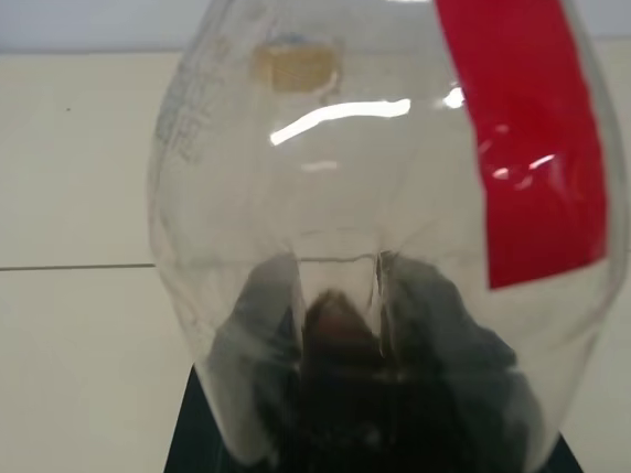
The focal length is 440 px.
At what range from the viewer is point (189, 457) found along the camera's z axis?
2.32 inches

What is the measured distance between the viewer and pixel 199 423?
0.06 meters

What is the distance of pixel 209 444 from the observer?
2.37 inches

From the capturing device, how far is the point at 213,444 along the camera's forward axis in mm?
60

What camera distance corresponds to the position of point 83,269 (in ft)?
0.67

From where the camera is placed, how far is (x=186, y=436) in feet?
0.20
